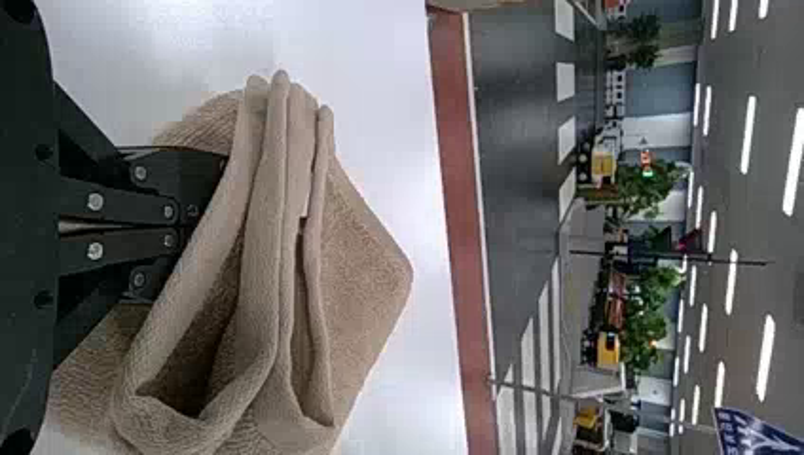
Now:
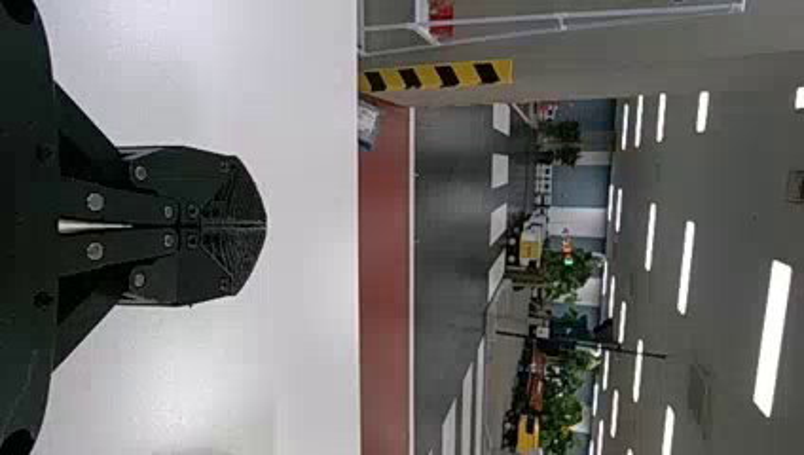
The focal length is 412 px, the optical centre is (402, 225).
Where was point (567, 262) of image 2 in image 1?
[647, 174]
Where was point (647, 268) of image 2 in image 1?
[743, 171]
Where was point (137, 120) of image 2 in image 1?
out of view
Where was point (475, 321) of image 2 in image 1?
[547, 243]
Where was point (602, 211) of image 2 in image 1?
[686, 116]
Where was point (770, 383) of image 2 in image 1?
out of view
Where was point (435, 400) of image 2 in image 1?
[511, 317]
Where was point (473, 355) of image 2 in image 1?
[547, 276]
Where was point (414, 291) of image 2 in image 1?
[483, 211]
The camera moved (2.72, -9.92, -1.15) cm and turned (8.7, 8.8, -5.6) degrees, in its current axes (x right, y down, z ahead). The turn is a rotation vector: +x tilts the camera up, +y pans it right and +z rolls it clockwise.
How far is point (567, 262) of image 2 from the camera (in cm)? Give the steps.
Same point in image 1: (647, 174)
Lens distortion: small
Corrected for the turn = (647, 174) rotated by (-8.7, -8.8, 5.6) degrees = (568, 258)
Disparity in y = 258 - 262 = -4 px, too small to triangulate
Depth ≈ 881.0 cm
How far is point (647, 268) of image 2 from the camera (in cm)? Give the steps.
Same point in image 1: (743, 171)
Lens distortion: small
Corrected for the turn = (743, 171) rotated by (-8.7, -8.8, 5.6) degrees = (647, 263)
Disparity in y = 263 - 268 = -5 px, too small to triangulate
Depth ≈ 768.4 cm
